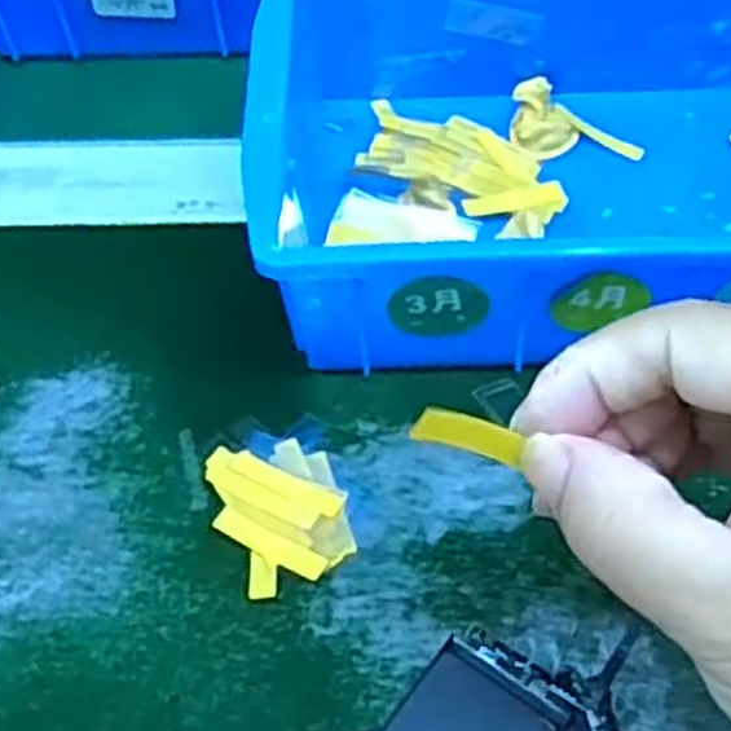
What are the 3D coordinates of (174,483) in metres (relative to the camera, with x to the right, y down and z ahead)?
(-0.056, 0.035, 0.308)

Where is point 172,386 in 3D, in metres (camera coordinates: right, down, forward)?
(-0.060, 0.007, 0.330)

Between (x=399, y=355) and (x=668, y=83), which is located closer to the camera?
(x=399, y=355)

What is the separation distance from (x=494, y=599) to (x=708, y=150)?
186 millimetres

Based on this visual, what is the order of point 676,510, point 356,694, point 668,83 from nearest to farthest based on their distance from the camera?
point 676,510 < point 356,694 < point 668,83

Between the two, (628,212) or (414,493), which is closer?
(414,493)

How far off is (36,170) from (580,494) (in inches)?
10.79

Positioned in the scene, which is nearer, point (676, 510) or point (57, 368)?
point (676, 510)

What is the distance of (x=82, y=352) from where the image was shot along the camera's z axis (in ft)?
1.111

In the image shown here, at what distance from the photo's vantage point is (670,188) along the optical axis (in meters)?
0.358

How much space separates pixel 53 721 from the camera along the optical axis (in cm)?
27.0

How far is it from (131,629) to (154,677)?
0.016m

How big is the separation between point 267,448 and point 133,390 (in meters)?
0.049

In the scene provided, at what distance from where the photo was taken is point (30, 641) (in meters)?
0.282

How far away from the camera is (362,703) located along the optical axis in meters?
0.267

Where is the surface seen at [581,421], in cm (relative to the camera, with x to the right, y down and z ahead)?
(4.2, 1.1, 19.8)

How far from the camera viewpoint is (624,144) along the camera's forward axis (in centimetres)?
36.6

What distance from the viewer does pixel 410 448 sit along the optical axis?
1.026ft

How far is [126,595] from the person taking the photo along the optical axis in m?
0.288

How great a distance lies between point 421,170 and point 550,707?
19.3cm

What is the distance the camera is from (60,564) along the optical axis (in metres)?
0.295

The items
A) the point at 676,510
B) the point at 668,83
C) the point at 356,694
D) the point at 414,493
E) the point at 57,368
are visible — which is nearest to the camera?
the point at 676,510
